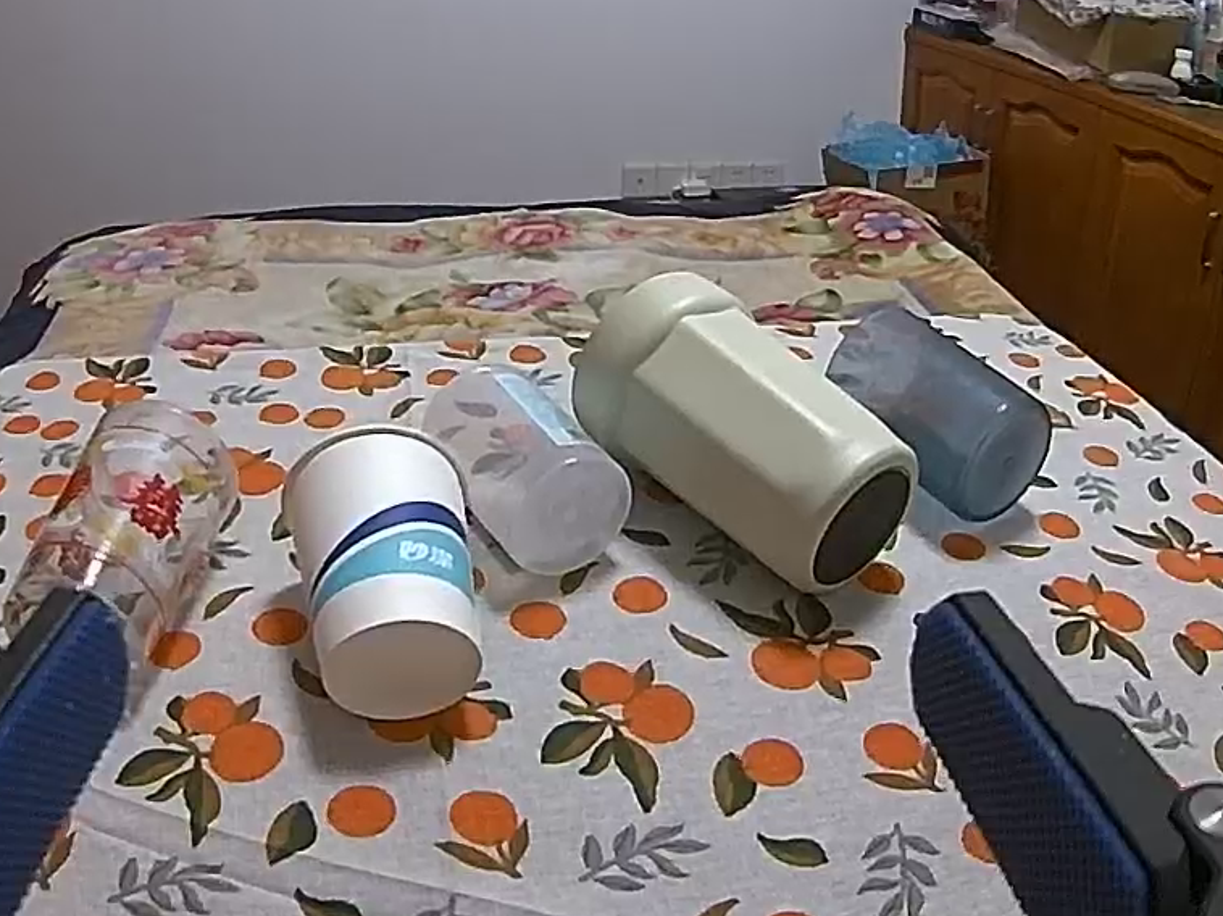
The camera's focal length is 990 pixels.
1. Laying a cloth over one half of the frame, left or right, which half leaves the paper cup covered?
Left
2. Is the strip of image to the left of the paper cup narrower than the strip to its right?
Yes
